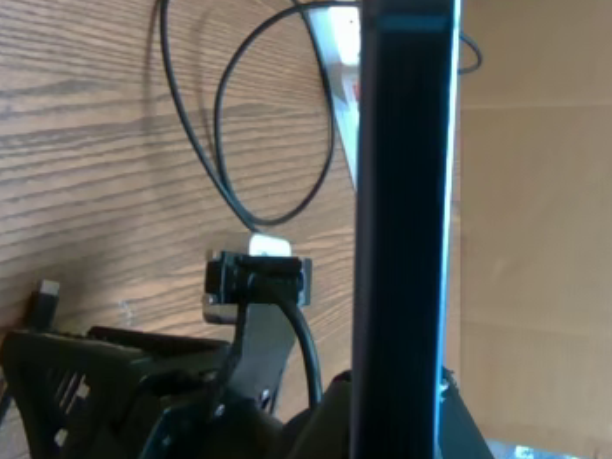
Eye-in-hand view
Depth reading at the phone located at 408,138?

4.8 centimeters

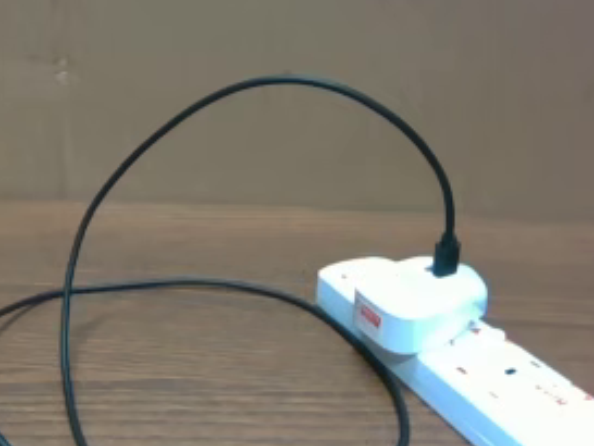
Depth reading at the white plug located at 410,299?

40.1 centimeters

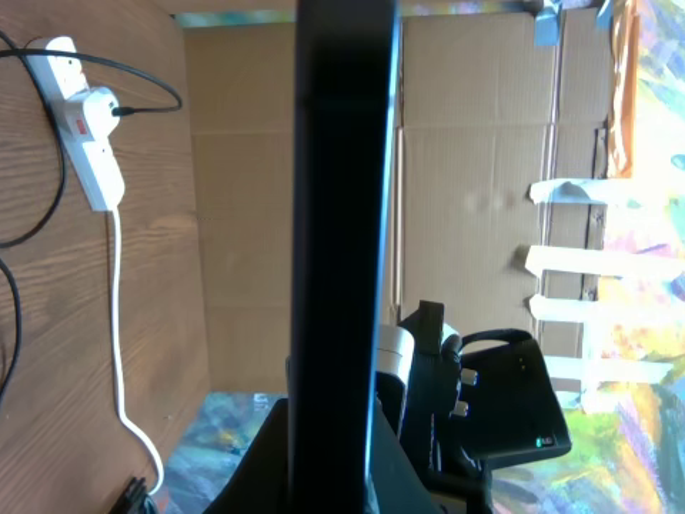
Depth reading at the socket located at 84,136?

49.4 centimeters

